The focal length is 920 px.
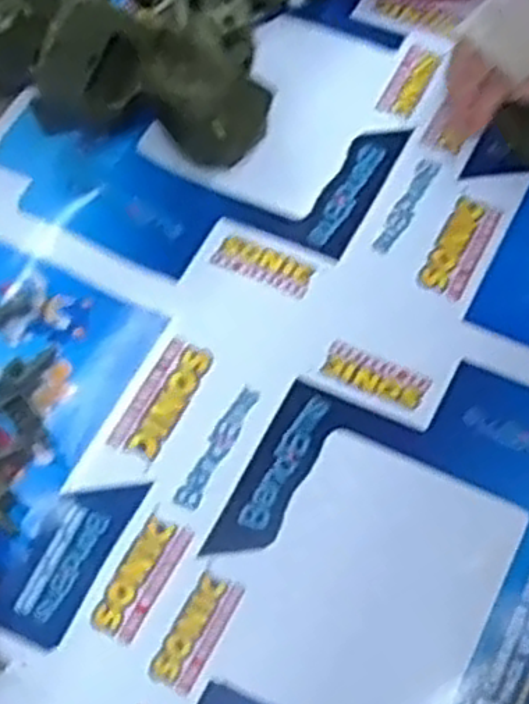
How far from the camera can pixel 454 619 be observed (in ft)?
1.886

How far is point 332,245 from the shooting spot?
730mm

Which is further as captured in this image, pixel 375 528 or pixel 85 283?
pixel 85 283

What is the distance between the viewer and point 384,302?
702mm

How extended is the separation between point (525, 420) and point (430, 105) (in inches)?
11.25

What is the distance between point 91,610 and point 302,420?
7.59 inches

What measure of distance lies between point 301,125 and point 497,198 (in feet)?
0.565

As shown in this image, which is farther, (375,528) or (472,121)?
(472,121)

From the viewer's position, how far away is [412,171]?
76.1 centimetres

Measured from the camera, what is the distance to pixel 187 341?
690mm

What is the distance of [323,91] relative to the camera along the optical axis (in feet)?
2.670

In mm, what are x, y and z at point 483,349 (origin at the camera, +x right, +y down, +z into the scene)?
(162, -1, 677)

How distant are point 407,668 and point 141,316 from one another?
1.038 ft

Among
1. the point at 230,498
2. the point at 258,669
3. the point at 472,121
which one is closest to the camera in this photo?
the point at 258,669

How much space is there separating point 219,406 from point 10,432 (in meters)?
0.145

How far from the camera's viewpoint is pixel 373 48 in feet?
2.728

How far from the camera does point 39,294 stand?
0.702 meters

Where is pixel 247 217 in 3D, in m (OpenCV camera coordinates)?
(-0.011, -0.102, 0.754)

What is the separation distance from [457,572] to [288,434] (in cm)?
15.2

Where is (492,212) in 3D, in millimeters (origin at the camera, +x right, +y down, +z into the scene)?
(182, -109, 745)

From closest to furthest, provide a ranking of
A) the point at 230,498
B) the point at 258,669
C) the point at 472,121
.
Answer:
1. the point at 258,669
2. the point at 230,498
3. the point at 472,121

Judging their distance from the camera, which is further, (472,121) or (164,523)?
(472,121)

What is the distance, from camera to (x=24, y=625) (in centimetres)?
58.6
